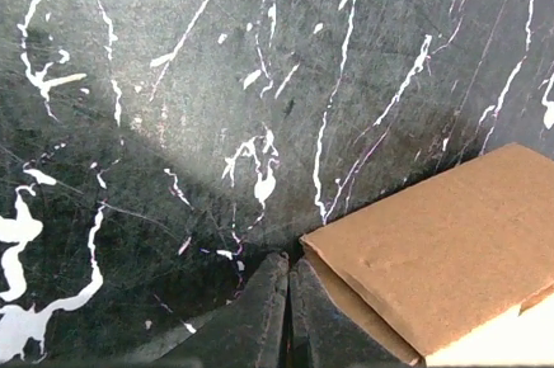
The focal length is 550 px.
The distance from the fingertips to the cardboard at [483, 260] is 5.1 cm.
